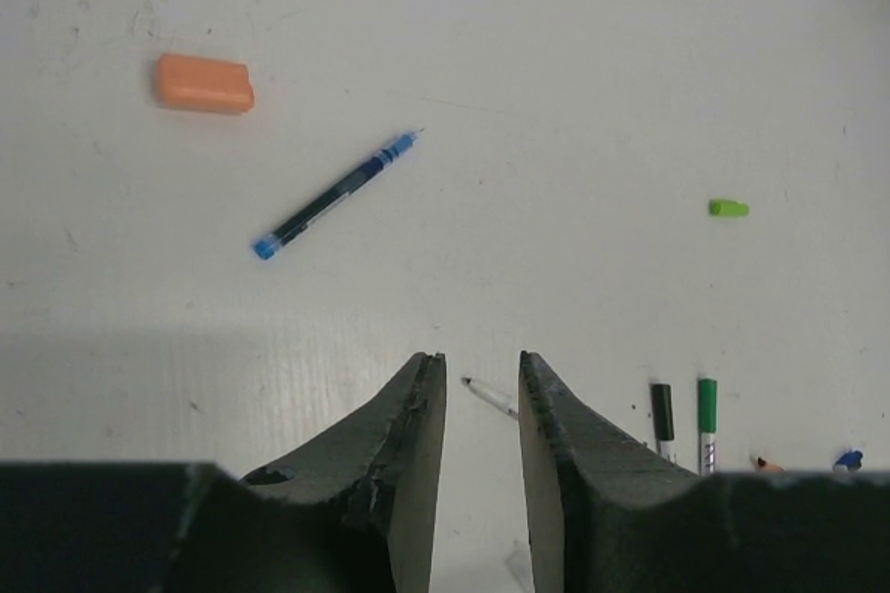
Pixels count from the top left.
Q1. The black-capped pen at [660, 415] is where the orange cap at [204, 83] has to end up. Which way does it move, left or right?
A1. Right.

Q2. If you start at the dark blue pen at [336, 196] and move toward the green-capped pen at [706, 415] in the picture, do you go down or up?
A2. Down.

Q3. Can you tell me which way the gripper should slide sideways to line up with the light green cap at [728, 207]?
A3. Right.

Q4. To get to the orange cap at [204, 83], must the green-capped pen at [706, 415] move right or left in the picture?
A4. Left.

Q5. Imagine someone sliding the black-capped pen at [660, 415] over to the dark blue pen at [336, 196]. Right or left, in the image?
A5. Left.

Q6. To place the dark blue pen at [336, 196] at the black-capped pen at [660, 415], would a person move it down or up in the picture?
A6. Down.

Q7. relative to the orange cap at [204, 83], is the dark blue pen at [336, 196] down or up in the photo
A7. Down.

